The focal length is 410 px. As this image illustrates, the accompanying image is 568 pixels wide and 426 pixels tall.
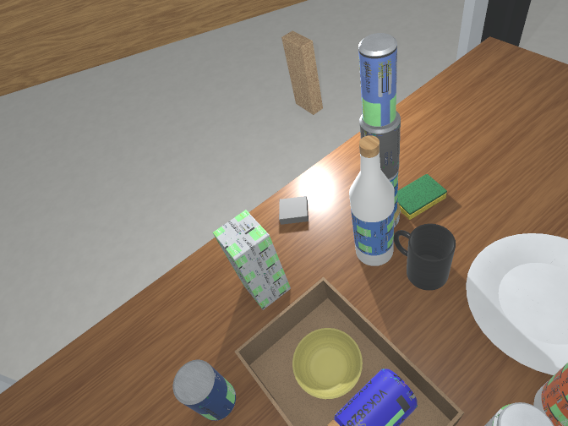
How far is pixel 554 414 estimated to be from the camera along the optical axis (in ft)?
1.826

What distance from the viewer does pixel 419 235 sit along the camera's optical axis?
752 mm

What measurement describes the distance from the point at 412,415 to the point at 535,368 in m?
0.207

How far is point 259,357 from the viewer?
0.754 metres

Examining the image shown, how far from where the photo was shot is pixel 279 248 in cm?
89.4

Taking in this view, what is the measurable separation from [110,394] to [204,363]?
10.05 inches

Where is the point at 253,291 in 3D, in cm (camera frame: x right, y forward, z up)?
(-5.5, 75.0, -14.2)

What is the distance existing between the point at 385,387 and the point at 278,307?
266 millimetres

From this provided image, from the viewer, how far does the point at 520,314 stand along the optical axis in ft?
2.314

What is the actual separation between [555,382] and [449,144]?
1.904ft

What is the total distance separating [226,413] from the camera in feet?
2.290

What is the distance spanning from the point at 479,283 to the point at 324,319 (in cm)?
28.9

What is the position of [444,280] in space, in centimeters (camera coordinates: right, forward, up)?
(29.4, 75.1, -12.4)

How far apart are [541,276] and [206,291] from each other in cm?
64.2

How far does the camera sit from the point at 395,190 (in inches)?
31.02

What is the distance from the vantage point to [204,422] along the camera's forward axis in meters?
0.709

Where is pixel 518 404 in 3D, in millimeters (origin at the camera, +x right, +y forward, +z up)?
(294, 510, -240)

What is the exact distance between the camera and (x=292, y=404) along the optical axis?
2.279 ft
